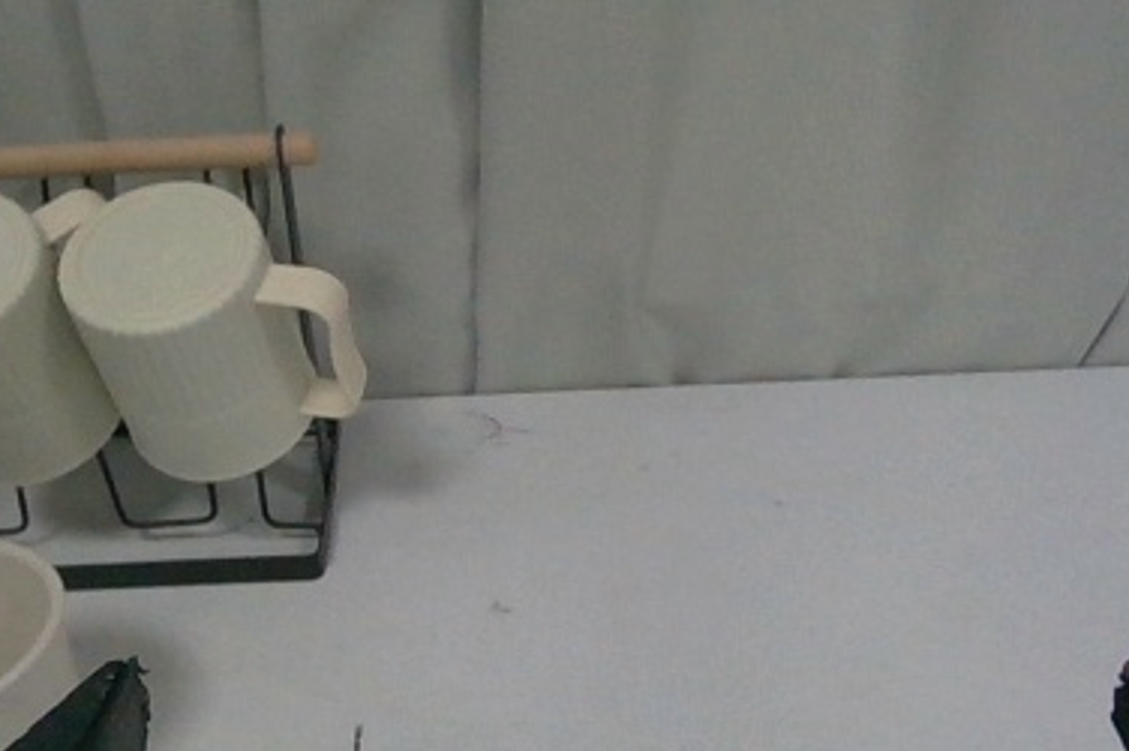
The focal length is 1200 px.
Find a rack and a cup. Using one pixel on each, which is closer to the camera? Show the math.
Rack: at (277, 527), depth ≈ 53.1 cm
Cup: at (181, 307), depth ≈ 41.5 cm
Comparison: 41.5 < 53.1
Closer to the camera: cup
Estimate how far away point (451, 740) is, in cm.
43.5
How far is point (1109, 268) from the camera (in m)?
0.599
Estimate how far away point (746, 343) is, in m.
0.631
